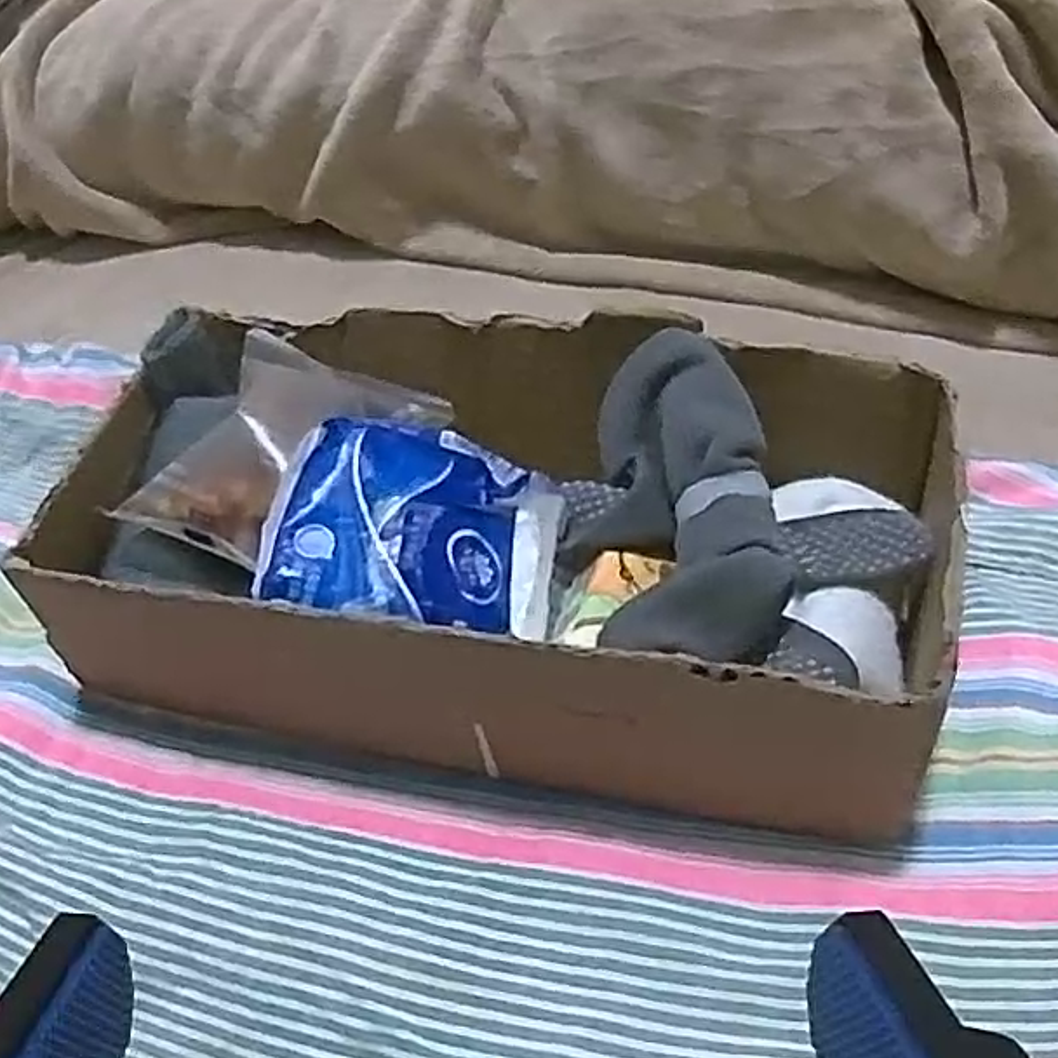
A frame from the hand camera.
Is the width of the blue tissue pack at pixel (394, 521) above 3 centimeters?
Yep.

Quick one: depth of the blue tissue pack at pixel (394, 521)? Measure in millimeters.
Somewhere near 259 millimeters.

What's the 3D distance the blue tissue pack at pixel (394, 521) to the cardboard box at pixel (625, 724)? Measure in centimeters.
It comes to 7.4 centimeters.

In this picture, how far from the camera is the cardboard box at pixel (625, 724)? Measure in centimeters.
Maybe 23.8 centimeters.

